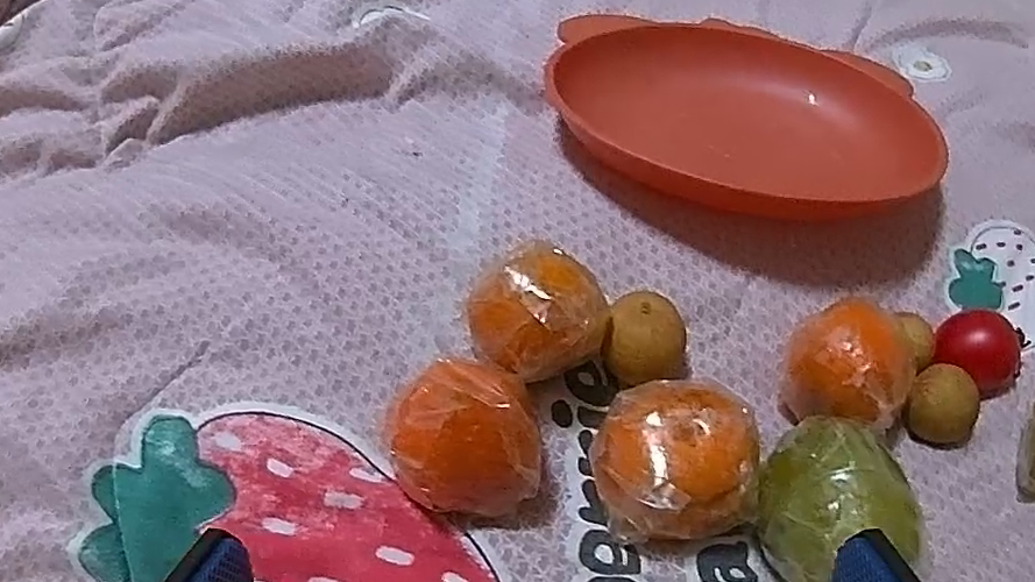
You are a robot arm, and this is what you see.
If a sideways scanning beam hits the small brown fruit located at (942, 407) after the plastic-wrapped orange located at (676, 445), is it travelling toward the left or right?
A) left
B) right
B
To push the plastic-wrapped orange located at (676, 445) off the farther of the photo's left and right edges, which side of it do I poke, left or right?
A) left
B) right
B
